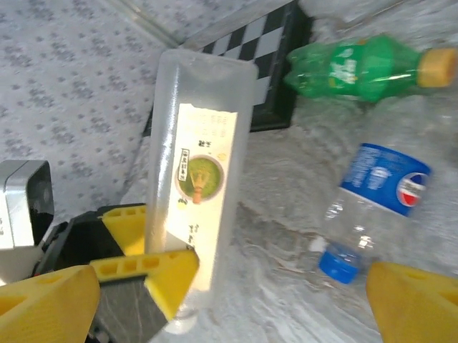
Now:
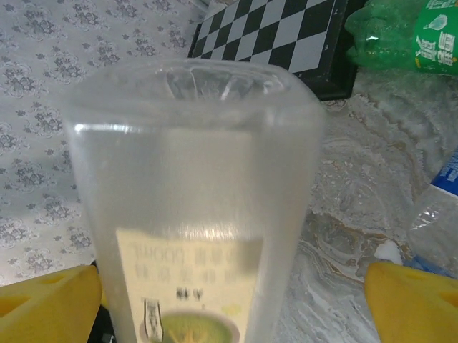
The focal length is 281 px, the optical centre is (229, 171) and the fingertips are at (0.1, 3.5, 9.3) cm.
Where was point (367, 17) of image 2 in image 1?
[301, 56]
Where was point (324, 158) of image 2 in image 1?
[270, 175]
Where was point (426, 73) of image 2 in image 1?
[340, 100]
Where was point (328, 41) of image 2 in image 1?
[271, 83]
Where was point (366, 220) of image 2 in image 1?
[302, 222]
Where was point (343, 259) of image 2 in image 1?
[287, 256]
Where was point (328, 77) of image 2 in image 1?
[272, 109]
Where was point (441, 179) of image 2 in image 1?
[344, 182]
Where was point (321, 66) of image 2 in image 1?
[267, 101]
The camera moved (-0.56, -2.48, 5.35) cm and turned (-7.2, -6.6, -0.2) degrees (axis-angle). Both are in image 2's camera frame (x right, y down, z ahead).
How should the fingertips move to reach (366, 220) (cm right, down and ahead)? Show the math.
Match in image 1: (302, 222)
Lens distortion: small
Corrected for the turn = (302, 222) rotated by (7.2, 6.6, 0.2) degrees = (336, 188)
Disparity in y = 188 - 220 = -32 px
Pixels from centre = 188 - 171 = 17 px
Depth = (focal length * move down - pixels from centre * move ahead) / disparity = (281 * (-2.48) - 17 * 5.35) / (-32) = (-696.88 - 90.95) / (-32) = -787.83 / (-32) = 24.6 cm
Right of the camera = (x - centre x) * depth / focal length = (366 - 229) * 24.6 / 281 = 12.0 cm
Down from the camera = (y - centre y) * depth / focal length = (220 - 171) * 24.6 / 281 = 4.3 cm
From the fingertips = (right, down, depth) - fingertips = (12.0, 4.3, 24.6) - (0.1, 3.5, 9.3) = (11.9, 0.8, 15.3) cm
Between the fingers? no
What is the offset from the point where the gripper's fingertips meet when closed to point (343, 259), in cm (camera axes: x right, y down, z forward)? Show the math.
Match in image 1: (287, 256)
Lens distortion: small
Corrected for the turn = (287, 256) rotated by (7.2, 6.6, 0.2) degrees = (319, 221)
Disparity in y = 221 - 259 = -38 px
Pixels from centre = 221 - 171 = 50 px
Depth = (focal length * move down - pixels from centre * move ahead) / disparity = (281 * (-2.48) - 50 * 5.35) / (-38) = (-696.88 - 267.5) / (-38) = -964.38 / (-38) = 25.4 cm
Right of the camera = (x - centre x) * depth / focal length = (343 - 229) * 25.4 / 281 = 10.3 cm
Down from the camera = (y - centre y) * depth / focal length = (259 - 171) * 25.4 / 281 = 8.0 cm
From the fingertips = (right, down, depth) - fingertips = (10.3, 8.0, 25.4) - (0.1, 3.5, 9.3) = (10.2, 4.5, 16.1) cm
Between the fingers? no
